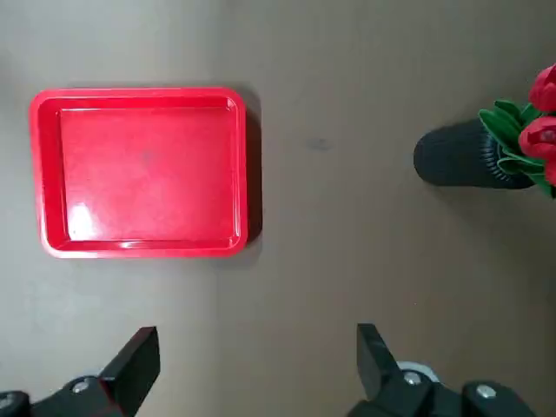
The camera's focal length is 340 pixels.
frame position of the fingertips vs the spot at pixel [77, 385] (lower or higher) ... higher
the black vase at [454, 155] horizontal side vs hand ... right
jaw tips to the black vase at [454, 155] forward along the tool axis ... 296 millimeters
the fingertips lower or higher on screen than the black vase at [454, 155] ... lower
